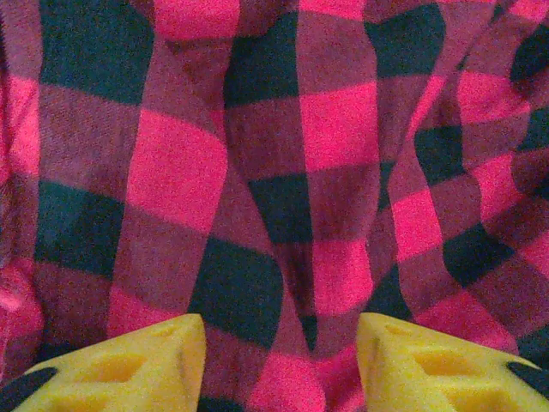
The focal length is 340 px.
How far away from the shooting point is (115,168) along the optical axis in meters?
0.144

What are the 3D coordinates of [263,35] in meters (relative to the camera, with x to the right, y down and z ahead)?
(-0.005, -0.083, 0.165)

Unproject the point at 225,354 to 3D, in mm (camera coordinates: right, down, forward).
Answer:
(-23, 68, 154)

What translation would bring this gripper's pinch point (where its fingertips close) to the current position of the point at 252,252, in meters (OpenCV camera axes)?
(-0.012, -0.014, 0.059)

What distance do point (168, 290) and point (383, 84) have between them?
0.142m

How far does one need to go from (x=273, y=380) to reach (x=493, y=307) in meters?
0.152

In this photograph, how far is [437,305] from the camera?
227 mm

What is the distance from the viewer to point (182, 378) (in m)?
0.074

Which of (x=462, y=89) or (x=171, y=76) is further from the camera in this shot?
(x=462, y=89)

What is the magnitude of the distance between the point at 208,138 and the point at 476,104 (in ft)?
0.631

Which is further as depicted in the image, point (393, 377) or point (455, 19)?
point (455, 19)

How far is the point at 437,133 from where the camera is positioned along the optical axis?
0.232 m

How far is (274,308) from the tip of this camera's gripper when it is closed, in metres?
0.060

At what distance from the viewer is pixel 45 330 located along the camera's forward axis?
154 mm

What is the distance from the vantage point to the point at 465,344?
0.232ft

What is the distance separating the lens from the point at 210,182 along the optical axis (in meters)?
0.149

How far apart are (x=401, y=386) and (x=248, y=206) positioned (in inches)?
4.21

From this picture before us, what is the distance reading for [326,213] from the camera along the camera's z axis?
18.4cm

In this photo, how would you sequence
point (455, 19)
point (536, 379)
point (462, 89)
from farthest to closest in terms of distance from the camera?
point (462, 89) > point (455, 19) > point (536, 379)

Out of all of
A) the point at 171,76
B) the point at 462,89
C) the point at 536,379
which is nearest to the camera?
the point at 536,379

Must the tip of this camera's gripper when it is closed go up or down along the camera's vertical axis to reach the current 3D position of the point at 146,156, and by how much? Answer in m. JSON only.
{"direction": "up", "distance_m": 0.056}

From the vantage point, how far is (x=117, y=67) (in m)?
0.135

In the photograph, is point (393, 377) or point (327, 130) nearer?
point (393, 377)

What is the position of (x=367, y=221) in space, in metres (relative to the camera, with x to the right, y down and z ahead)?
(0.049, 0.009, 0.179)

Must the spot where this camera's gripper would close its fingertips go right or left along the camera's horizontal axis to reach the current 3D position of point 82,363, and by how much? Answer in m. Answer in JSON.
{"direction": "left", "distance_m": 0.039}

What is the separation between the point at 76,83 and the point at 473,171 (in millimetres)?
245

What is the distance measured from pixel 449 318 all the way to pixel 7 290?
0.813 ft
